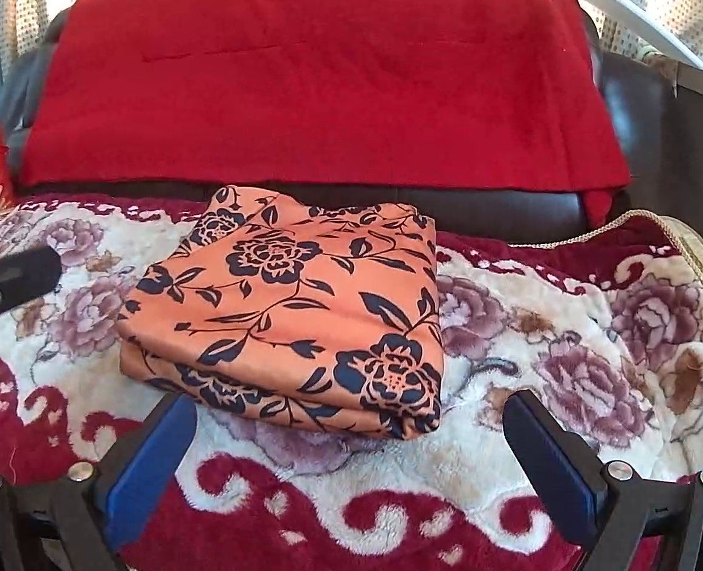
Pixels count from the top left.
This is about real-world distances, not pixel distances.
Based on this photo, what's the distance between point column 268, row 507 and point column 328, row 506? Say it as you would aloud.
Four centimetres
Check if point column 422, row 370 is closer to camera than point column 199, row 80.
Yes
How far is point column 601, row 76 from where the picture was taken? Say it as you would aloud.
Forty-eight centimetres
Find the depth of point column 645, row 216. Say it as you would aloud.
Forty-two centimetres
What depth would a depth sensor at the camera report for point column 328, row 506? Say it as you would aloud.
Twenty-two centimetres
